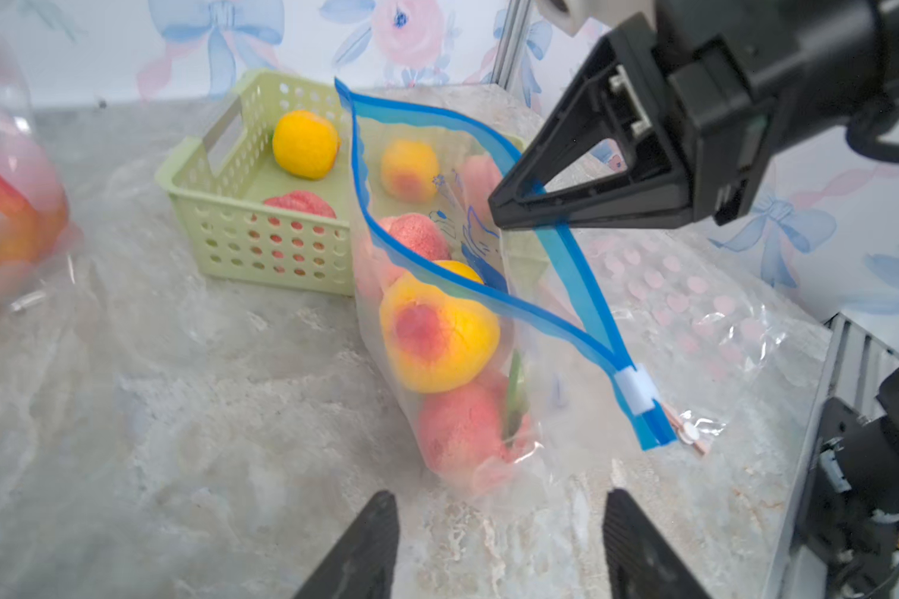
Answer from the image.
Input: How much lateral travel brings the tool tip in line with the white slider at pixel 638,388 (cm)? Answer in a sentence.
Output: With respect to the gripper tips, the lateral displacement of the white slider at pixel 638,388 is 4.6 centimeters to the right.
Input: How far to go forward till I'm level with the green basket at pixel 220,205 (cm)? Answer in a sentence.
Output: The approach-axis offset between the TCP and the green basket at pixel 220,205 is 20.0 centimeters.
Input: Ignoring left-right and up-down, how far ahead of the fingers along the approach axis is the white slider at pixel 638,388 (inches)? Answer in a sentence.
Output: The along-axis distance from the fingertips to the white slider at pixel 638,388 works out to 1.7 inches.
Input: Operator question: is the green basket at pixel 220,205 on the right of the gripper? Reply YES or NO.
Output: NO
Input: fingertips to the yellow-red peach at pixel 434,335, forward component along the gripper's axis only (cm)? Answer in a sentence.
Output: To be level with the yellow-red peach at pixel 434,335, the gripper must still advance 8.4 centimeters.
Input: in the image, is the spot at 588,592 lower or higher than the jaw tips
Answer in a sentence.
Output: The spot at 588,592 is lower in the image.
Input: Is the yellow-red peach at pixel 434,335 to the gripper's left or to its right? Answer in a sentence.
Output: To grasp the yellow-red peach at pixel 434,335, the jaws have to slide left.
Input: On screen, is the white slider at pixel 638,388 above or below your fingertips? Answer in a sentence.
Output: The white slider at pixel 638,388 appears above the fingertips in the shot.
